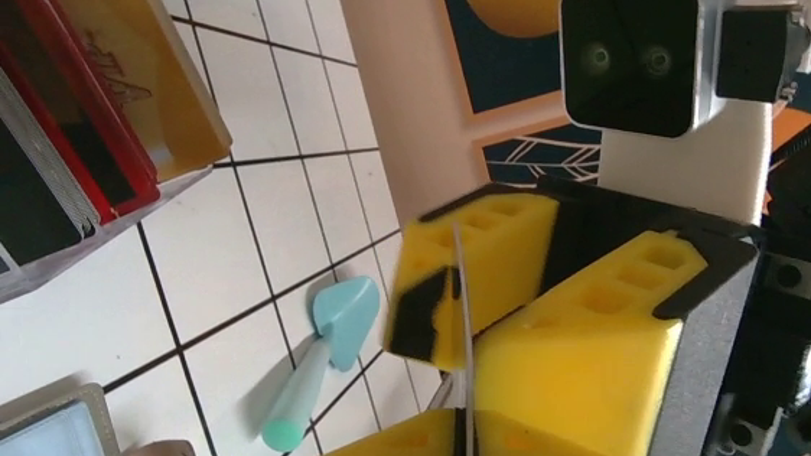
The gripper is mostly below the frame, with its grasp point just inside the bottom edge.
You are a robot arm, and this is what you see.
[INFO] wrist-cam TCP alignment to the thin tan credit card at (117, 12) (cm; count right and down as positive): [-14, -5]
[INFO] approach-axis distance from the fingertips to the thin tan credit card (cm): 18
